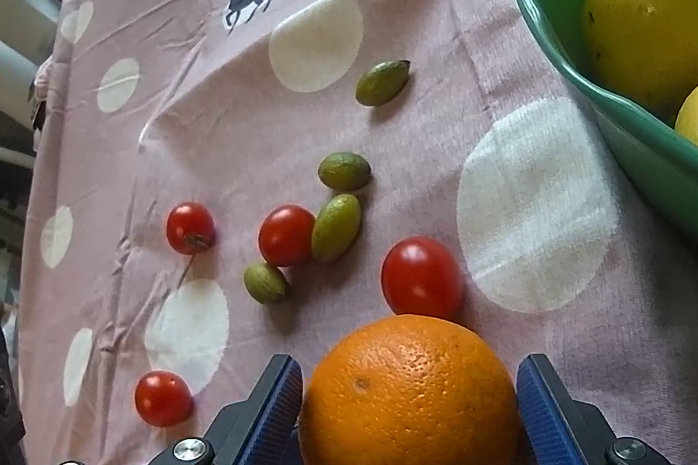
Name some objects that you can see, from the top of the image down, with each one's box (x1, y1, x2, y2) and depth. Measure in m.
- red cherry tomato: [166, 202, 217, 255]; 0.233 m
- red cherry tomato: [258, 205, 315, 267]; 0.191 m
- red cherry tomato: [381, 236, 463, 319]; 0.146 m
- red cherry tomato: [134, 370, 194, 428]; 0.192 m

